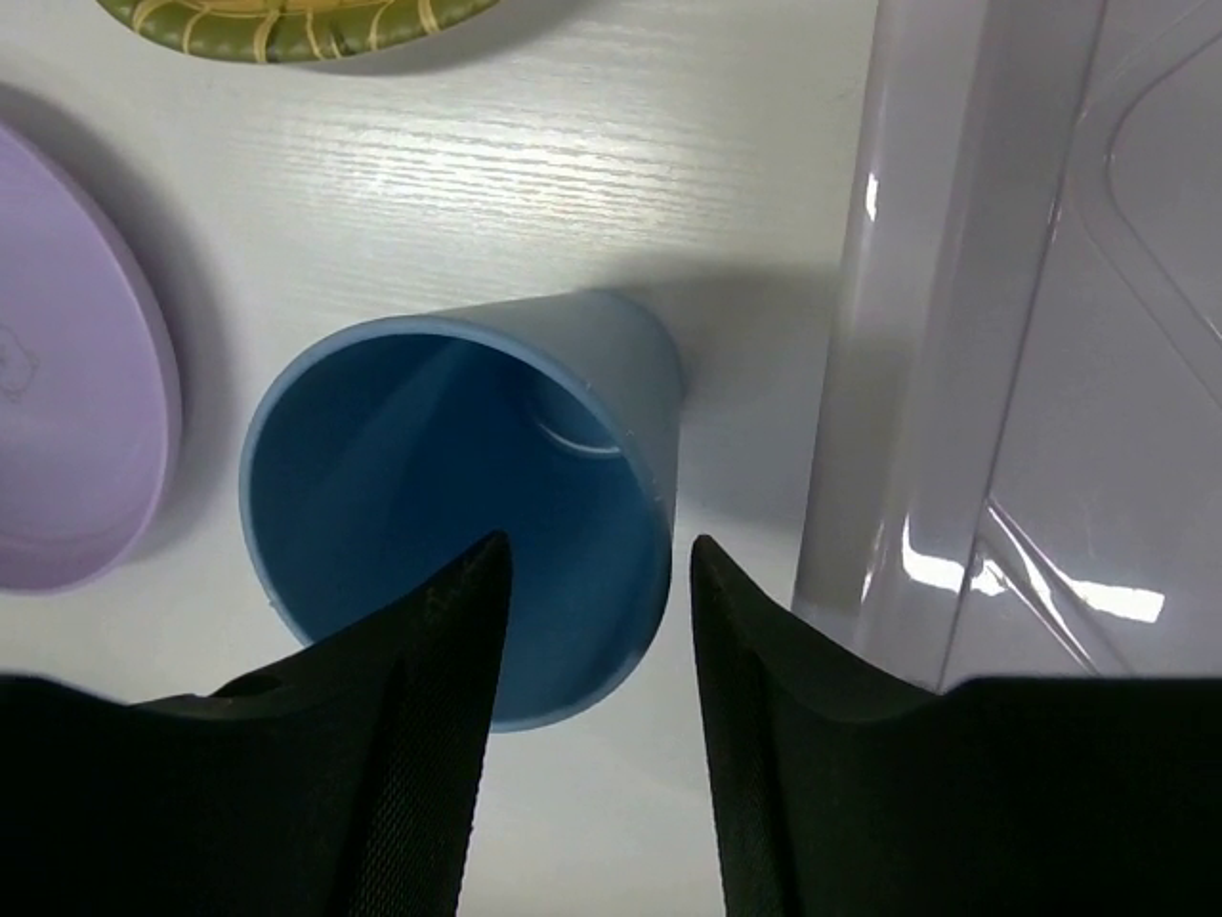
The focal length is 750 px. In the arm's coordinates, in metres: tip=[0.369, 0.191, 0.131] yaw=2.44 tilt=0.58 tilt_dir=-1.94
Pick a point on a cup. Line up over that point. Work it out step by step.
Cup: at (459, 516)
Going straight down, the gripper lands at: (674, 418)
Error right in the image: about -0.051 m
Error up in the image: about -0.017 m
Image right, in the arm's axes = (cos(yaw), sin(yaw)) = (cos(2.44), sin(2.44)) = (-0.764, 0.645)
Image up, in the arm's axes = (-sin(yaw), cos(yaw)) = (-0.645, -0.764)
Move = error right * image right + error up * image up = -0.051 * (-0.764, 0.645) + (-0.017) * (-0.645, -0.764) = (0.050, -0.020) m
Goal = tip + move = (0.369, 0.191) + (0.050, -0.020) = (0.419, 0.171) m
Length of the move = sqrt(0.050^2 + (-0.020)^2) = 0.054 m
Already lined up (within 0.02 m)? 0.054 >= 0.02, so no
